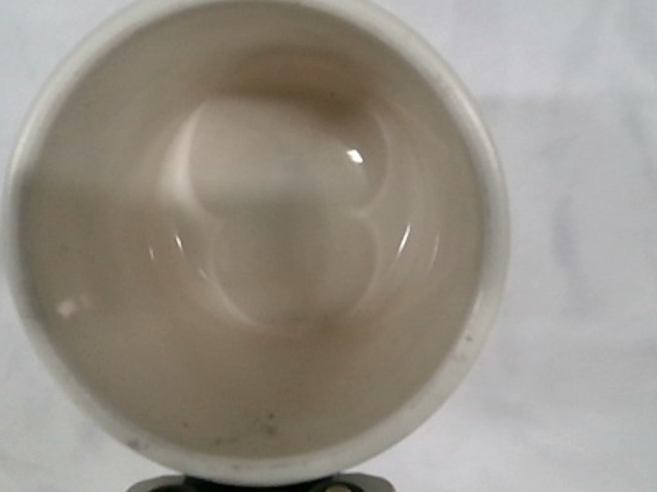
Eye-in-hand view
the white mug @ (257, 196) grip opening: 10 centimetres.
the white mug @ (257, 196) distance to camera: 19 centimetres.
